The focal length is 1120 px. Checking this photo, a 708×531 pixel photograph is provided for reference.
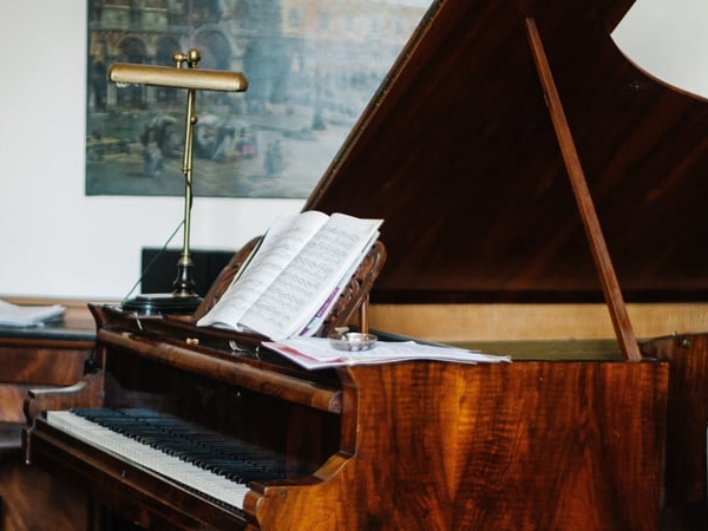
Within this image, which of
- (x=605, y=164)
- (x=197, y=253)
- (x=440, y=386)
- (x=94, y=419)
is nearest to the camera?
(x=440, y=386)

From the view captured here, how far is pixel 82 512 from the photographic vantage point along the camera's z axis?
4.01m

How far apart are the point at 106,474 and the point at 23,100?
8.02ft

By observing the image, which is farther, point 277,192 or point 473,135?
point 277,192

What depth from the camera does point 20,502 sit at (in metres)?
4.02

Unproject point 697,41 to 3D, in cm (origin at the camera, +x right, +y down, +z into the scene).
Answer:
(150, -98, 496)

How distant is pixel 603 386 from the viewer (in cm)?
220

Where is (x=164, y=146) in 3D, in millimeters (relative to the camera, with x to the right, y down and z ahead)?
(-767, -481, 4489)

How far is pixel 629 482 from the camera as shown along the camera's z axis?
224 centimetres

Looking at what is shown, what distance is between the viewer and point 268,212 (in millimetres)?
4558

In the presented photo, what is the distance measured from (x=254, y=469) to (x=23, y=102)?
270cm

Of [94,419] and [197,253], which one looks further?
[197,253]

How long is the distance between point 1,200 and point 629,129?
2.57 m

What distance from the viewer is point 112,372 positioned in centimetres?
290

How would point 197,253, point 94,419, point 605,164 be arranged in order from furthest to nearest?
point 197,253 > point 605,164 > point 94,419

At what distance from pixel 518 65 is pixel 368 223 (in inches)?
22.8

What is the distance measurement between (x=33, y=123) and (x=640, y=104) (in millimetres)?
2503

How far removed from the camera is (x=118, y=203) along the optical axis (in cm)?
452

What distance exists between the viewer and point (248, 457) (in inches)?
91.6

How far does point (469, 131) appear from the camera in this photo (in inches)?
112

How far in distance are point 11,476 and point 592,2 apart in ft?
8.79

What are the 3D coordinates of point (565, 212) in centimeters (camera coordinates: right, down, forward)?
(64, -16, 342)

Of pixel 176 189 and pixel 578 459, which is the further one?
pixel 176 189
